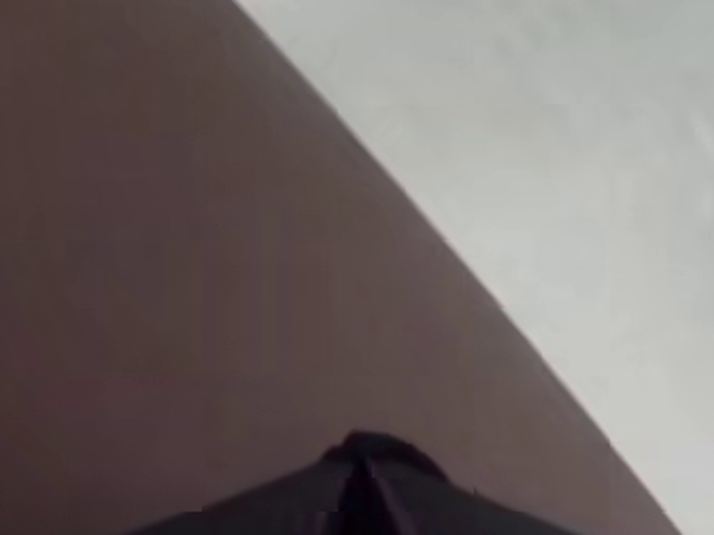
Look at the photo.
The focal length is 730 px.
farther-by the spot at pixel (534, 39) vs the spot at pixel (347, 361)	9.8 centimetres
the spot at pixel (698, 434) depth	41.2 centimetres
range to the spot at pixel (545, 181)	33.5 centimetres
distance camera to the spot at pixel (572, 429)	25.0 centimetres
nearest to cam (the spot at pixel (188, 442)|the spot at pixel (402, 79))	the spot at pixel (188, 442)
